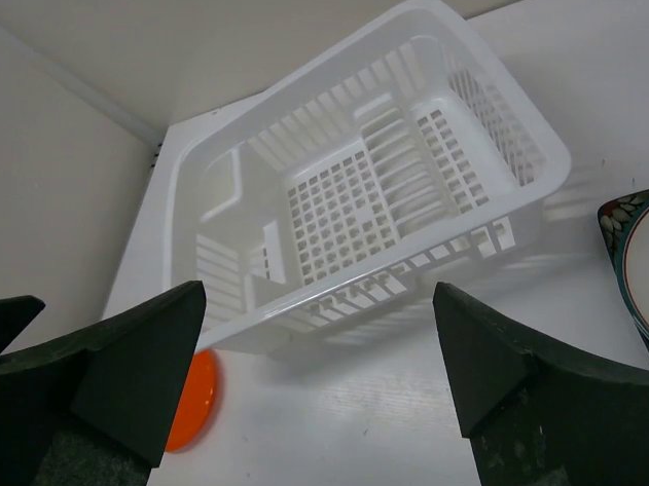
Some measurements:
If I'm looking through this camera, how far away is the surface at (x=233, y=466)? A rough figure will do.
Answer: 497mm
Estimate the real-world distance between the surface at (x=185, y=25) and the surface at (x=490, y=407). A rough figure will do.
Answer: 761mm
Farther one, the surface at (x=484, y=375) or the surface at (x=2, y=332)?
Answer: The surface at (x=2, y=332)
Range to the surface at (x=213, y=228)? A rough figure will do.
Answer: 564mm
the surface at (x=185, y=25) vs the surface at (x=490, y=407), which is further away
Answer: The surface at (x=185, y=25)
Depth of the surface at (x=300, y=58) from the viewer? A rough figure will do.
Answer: 712mm
